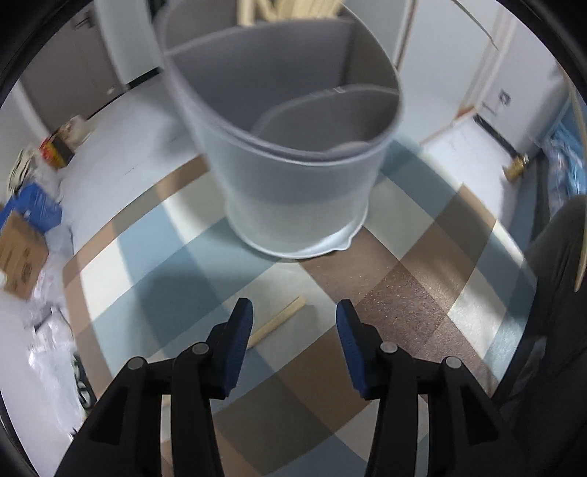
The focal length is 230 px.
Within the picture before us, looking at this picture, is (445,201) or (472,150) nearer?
(445,201)

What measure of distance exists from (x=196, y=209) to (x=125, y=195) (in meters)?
0.775

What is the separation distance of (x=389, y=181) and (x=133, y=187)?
875 millimetres

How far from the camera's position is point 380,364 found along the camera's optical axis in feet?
0.221

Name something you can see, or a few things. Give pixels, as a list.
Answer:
- single flat wooden stick (279,321)

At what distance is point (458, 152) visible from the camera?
0.842m

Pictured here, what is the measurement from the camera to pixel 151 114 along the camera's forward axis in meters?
0.906

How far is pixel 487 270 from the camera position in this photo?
0.144 metres

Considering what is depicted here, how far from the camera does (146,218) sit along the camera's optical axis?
16.0cm

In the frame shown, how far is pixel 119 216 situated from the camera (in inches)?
6.30

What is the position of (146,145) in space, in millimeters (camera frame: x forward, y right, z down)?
(785, -662, -477)

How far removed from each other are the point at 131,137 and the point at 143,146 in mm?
181

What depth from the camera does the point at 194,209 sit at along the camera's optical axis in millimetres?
163

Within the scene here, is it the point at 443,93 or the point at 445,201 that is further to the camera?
the point at 443,93

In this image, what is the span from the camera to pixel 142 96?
103.9 cm

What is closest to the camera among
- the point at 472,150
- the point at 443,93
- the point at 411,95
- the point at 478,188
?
the point at 411,95

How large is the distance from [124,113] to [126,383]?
1648 millimetres

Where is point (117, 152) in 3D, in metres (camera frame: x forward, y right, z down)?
(0.781, -0.856, -0.481)
